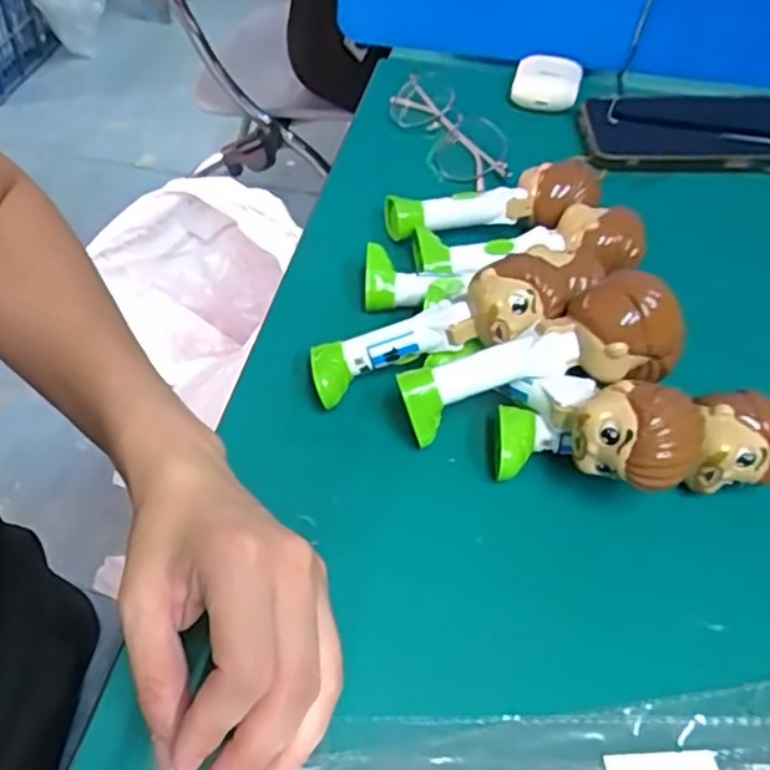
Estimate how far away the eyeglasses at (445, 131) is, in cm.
50.1
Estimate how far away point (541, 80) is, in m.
0.52
